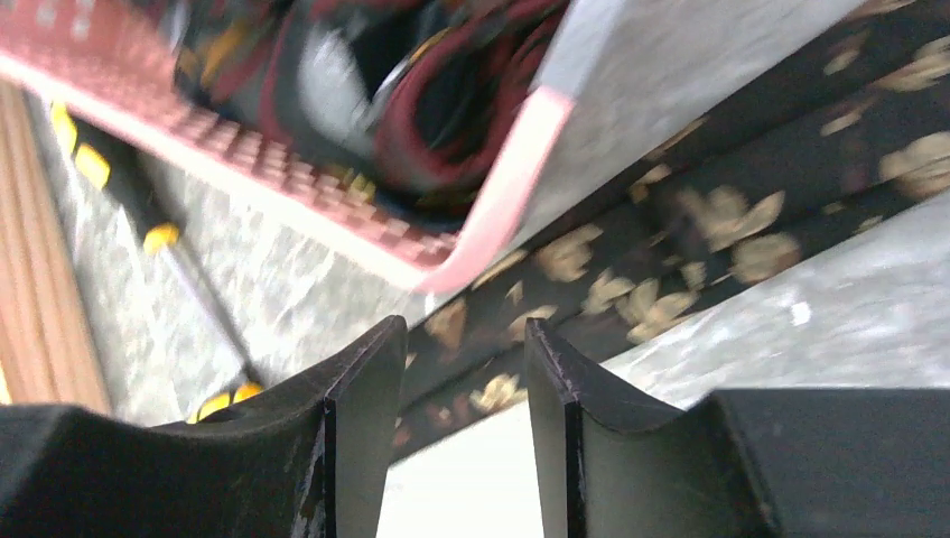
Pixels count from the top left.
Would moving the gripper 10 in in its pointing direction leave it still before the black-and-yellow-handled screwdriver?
no
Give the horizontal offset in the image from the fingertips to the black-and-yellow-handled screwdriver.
left by 8.1 in
